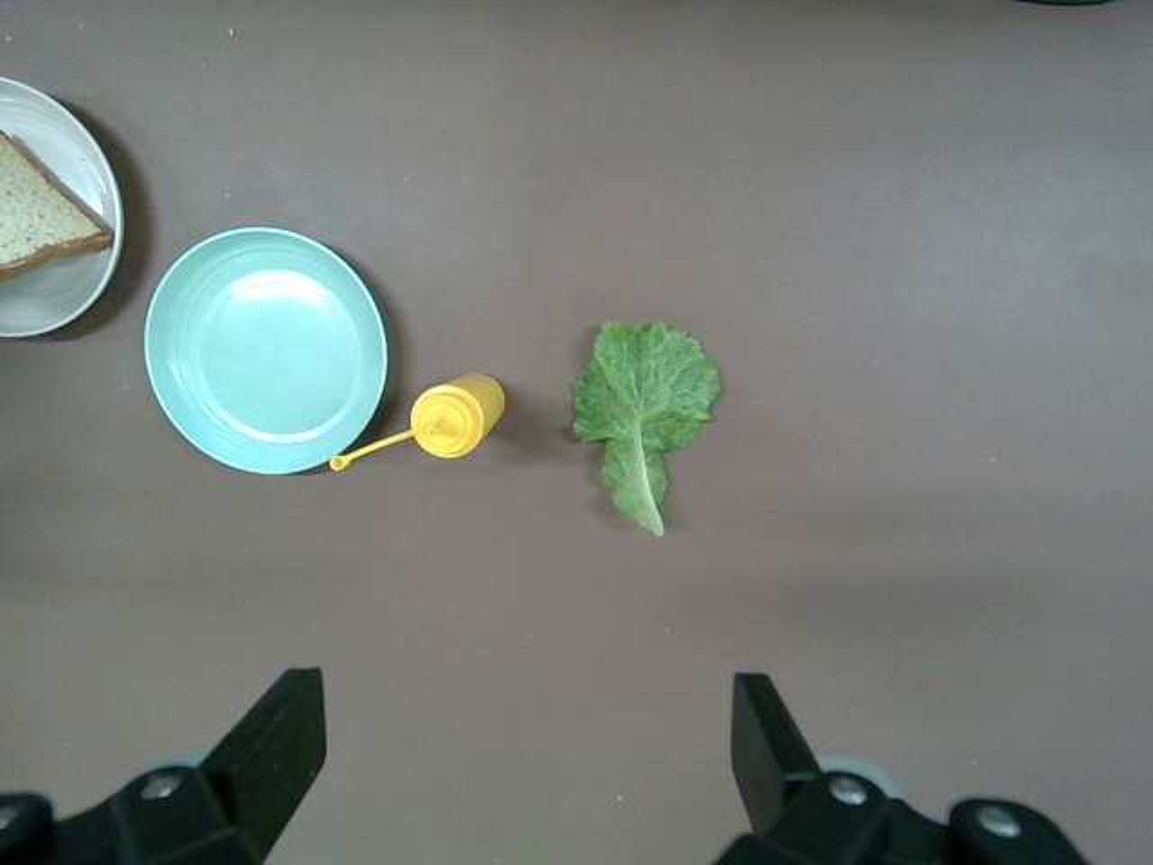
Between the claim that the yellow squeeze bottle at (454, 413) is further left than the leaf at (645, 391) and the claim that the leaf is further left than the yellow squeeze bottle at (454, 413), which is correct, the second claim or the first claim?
the first claim
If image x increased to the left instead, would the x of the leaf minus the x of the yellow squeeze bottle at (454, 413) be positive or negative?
negative
